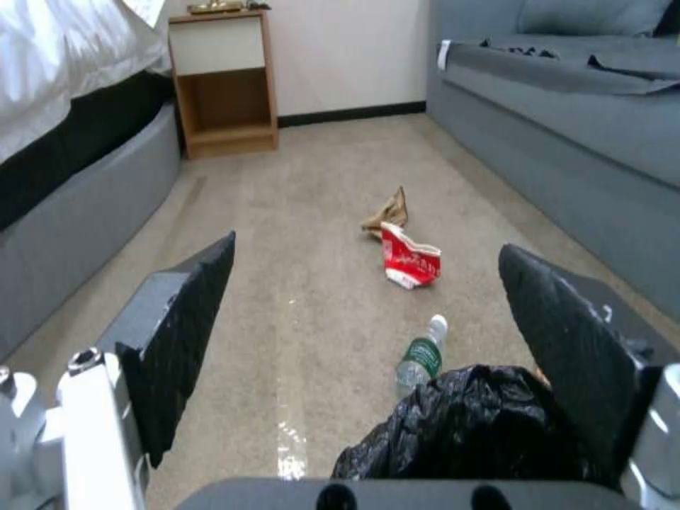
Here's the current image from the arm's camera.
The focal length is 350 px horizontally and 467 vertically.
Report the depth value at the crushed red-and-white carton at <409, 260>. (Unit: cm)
About 79.0 cm.

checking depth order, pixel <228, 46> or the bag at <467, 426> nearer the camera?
The bag at <467, 426>.

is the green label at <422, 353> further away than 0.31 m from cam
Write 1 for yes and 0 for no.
1

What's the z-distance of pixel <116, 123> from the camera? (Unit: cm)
About 109.0 cm.

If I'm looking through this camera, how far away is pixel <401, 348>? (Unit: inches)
About 25.9 in.

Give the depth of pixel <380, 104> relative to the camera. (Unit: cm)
About 191.2 cm.

